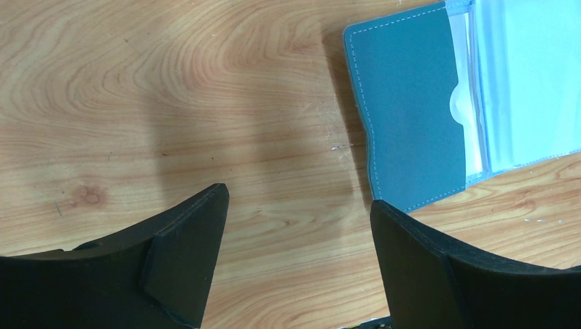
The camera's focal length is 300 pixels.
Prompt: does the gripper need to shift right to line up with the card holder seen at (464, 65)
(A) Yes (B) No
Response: (A)

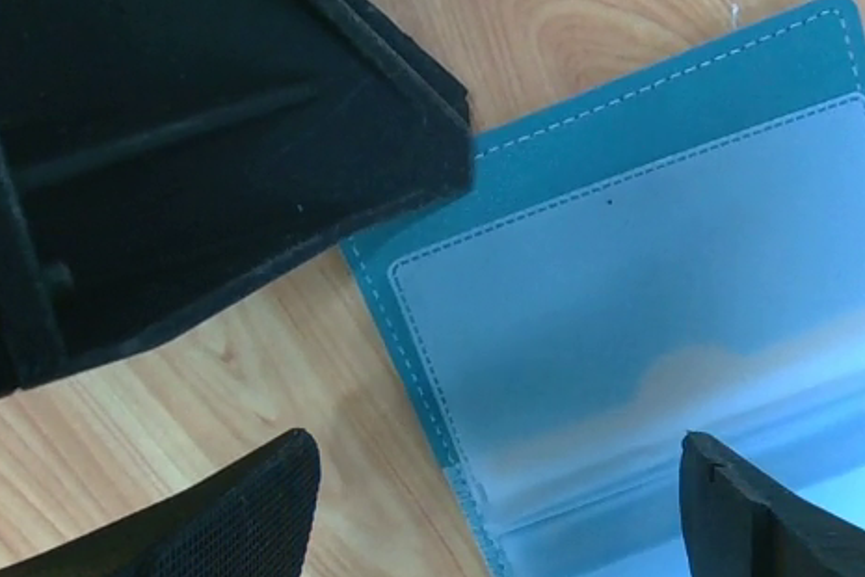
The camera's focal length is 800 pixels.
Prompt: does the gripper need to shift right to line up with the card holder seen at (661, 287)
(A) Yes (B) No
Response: (A)

